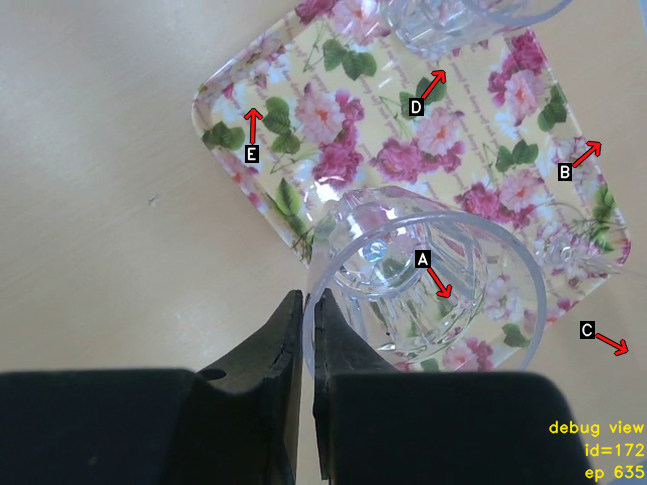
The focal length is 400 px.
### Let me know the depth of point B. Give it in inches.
The camera's distance to point B comes out to 12.1 inches.

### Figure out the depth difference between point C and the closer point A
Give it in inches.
In this image, point C is behind point A by roughly 5.1 inches.

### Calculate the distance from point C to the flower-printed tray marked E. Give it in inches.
The direct distance between point C and the flower-printed tray marked E works out to 15.2 inches.

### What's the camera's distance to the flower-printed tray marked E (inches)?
Along the camera's viewing axis, the flower-printed tray marked E is 9.9 inches out.

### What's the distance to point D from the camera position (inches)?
Measured from the camera, point D is 10.5 inches away.

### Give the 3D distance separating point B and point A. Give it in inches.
The 3D distance between point B and point A comes to 7.6 inches.

